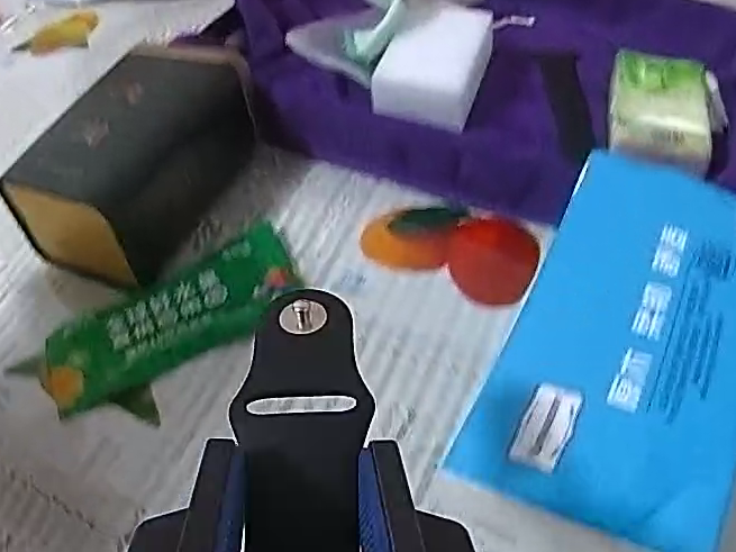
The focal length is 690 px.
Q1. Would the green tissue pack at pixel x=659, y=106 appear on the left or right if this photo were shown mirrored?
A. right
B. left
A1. B

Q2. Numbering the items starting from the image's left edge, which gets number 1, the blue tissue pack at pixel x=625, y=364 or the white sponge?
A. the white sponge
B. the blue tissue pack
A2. A

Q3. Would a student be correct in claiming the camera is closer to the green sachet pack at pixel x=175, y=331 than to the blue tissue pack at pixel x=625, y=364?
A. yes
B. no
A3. B

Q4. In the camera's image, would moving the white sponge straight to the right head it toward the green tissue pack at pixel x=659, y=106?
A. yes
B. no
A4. A

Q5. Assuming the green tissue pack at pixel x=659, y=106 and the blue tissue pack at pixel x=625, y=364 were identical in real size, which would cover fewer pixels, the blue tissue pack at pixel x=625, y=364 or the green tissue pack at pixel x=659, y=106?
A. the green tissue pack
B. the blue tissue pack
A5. A

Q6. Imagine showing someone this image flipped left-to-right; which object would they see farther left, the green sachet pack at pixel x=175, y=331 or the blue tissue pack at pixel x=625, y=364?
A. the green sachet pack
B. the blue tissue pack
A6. B

